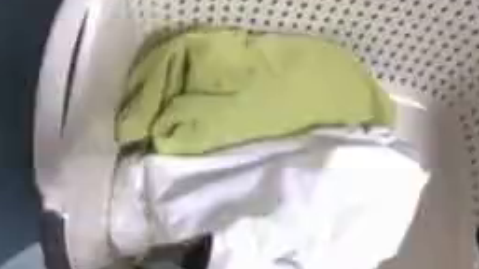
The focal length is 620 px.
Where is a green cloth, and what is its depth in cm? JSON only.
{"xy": [246, 84], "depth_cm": 45.7}
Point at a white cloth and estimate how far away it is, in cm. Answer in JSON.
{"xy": [287, 208], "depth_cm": 40.8}
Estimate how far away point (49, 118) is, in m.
0.291
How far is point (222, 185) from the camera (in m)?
0.415
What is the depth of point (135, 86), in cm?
43.7
